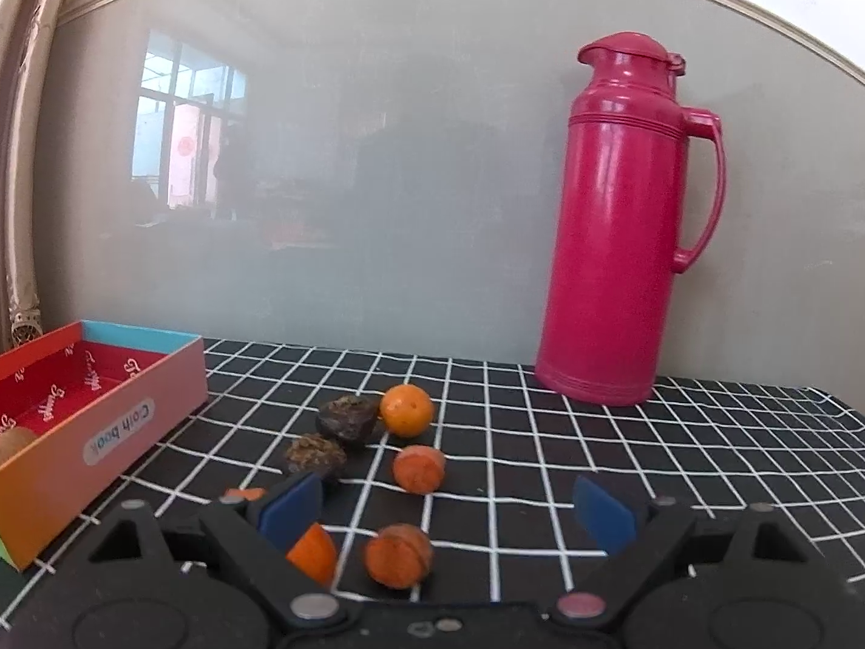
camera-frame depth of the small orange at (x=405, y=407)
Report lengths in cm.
31.9 centimetres
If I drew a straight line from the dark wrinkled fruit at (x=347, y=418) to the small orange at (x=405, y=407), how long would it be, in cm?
4.2 centimetres
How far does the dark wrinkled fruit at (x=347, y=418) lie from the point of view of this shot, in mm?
306 millimetres
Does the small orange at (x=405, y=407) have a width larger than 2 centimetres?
Yes
